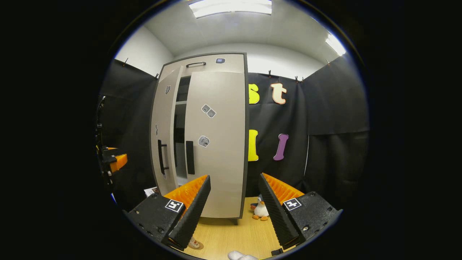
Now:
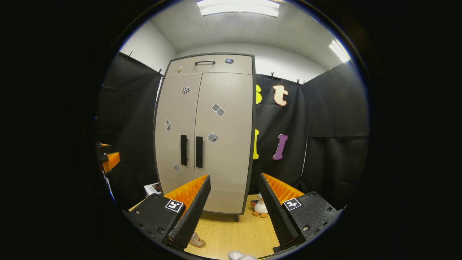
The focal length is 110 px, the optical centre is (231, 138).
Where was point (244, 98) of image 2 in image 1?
[236, 98]
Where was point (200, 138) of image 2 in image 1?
[191, 142]
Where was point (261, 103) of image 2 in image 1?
[259, 103]
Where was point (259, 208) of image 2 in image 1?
[259, 212]
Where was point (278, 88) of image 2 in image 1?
[276, 86]
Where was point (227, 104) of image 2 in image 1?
[218, 104]
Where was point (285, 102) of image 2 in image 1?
[284, 100]
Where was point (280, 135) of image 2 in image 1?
[280, 134]
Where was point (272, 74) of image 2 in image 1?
[269, 72]
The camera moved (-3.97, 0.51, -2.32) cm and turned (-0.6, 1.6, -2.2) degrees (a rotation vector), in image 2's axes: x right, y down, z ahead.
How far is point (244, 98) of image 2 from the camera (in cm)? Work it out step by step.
Same point in image 1: (236, 98)
Lens distortion: too large to triangulate
Estimated depth: about 42.8 cm
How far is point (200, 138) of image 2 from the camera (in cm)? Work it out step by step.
Same point in image 1: (191, 142)
Lens distortion: small
Corrected for the turn = (191, 142) rotated by (0.6, -1.6, 2.2) degrees = (187, 139)
Parallax in x = 187 - 200 = -13 px
Pixels from centre = 187 - 231 = -44 px
Depth = (focal length * move right - pixels from centre * move ahead) / parallax = (110 * (-3.97) - (-44) * (-2.32)) / (-13) = (-436.7 - 102.08) / (-13) = -538.78 / (-13) = 41.4 cm
